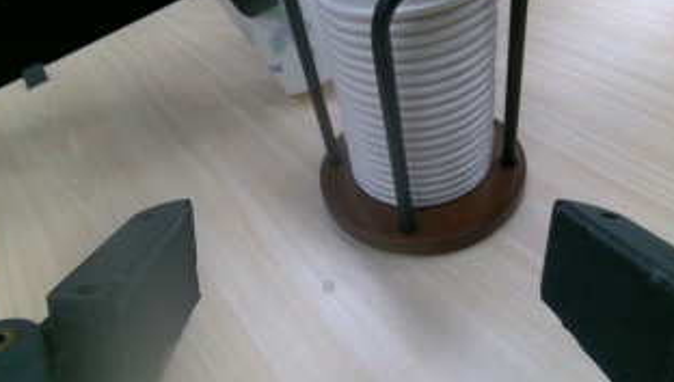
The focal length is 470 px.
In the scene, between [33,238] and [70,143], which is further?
[70,143]

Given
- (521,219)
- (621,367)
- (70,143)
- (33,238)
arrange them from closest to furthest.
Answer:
1. (621,367)
2. (521,219)
3. (33,238)
4. (70,143)

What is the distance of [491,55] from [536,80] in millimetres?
121

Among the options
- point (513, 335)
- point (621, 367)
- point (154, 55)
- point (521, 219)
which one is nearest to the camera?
point (621, 367)

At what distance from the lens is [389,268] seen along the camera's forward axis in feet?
0.722

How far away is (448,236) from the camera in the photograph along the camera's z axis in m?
0.212

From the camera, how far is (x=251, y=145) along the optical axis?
1.003 ft

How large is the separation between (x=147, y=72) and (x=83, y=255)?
0.202 metres

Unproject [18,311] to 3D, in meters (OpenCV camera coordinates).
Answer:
(-0.171, 0.065, 0.245)

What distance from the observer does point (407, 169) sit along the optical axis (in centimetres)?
18.9

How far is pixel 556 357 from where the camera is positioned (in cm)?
17.9

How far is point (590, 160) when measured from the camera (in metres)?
0.241

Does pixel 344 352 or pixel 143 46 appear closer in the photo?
pixel 344 352

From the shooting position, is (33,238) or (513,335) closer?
(513,335)

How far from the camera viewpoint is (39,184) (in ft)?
1.057

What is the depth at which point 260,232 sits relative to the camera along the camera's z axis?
0.253 metres

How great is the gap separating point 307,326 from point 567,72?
0.223 metres

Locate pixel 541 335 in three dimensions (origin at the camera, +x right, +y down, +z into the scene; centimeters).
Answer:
(8.1, 5.7, 18.5)

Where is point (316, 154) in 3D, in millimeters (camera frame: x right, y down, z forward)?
(-13, -22, 287)

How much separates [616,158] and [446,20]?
134 millimetres

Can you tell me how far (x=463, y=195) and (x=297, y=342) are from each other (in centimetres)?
10.4

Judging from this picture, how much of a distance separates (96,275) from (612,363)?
8.6 cm

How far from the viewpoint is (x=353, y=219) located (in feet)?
0.754
